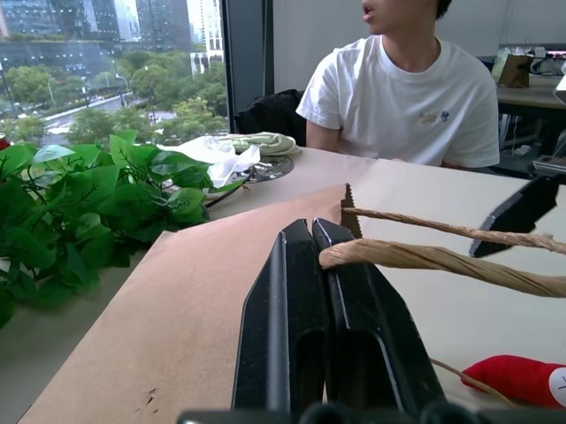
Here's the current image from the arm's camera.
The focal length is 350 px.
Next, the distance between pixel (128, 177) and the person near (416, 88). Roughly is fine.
71 cm
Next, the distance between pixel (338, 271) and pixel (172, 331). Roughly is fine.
12 cm
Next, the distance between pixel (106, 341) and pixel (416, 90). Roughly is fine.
87 cm
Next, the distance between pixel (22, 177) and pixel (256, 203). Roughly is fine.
30 cm
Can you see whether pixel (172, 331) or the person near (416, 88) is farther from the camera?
The person near (416, 88)
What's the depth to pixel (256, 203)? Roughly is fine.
56 cm
